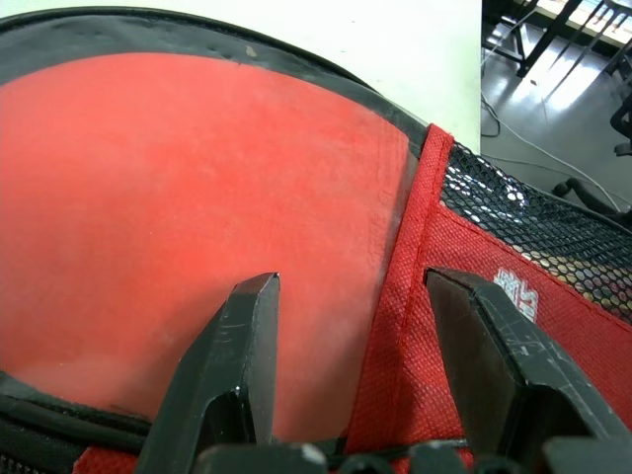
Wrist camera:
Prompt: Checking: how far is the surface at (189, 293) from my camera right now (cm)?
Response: 10.5 centimetres

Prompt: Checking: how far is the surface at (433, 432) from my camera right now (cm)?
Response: 10.0 centimetres

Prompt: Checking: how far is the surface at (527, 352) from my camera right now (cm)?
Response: 6.6 centimetres

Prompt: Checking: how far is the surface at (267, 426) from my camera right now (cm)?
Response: 8.0 centimetres

